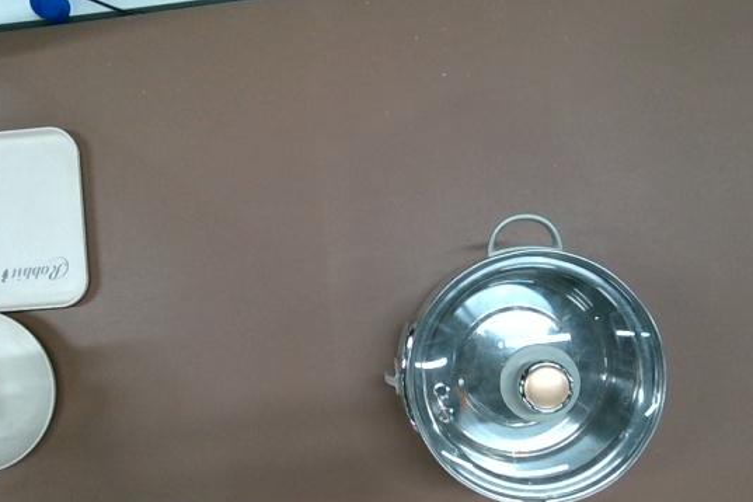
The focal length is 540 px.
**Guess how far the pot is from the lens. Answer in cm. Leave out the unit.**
47.3

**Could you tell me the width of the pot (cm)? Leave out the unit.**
24.9

